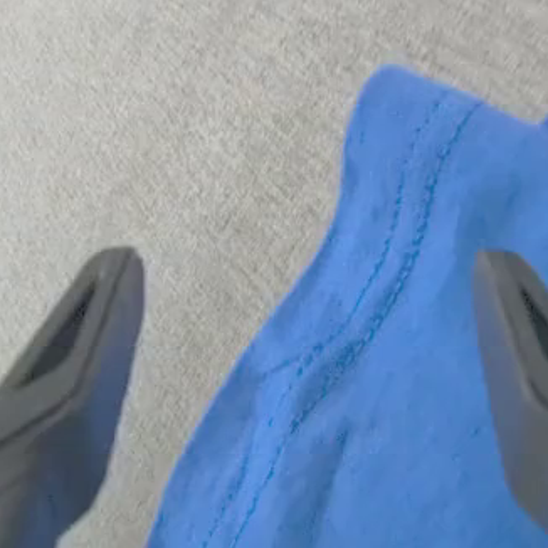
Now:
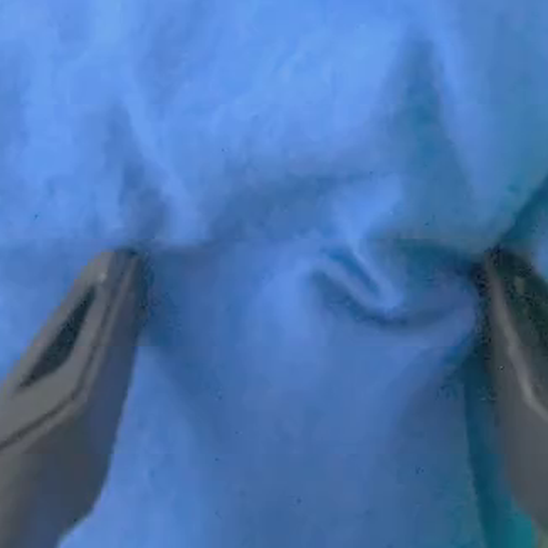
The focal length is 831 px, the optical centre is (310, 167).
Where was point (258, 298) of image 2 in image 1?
out of view
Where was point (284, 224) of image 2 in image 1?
out of view
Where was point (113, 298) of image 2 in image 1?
out of view
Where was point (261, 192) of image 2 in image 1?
out of view
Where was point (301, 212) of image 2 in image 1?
out of view
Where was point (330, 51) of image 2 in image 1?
out of view
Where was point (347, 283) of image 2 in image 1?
out of view
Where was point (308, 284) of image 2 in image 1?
out of view
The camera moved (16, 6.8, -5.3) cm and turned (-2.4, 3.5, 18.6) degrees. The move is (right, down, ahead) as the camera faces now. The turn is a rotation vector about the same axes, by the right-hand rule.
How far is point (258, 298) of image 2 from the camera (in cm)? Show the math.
Same point in image 1: out of view, so can't triangulate
Depth ~ 10.5 cm
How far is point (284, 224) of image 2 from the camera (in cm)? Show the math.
Same point in image 1: out of view, so can't triangulate
Depth ~ 10.5 cm
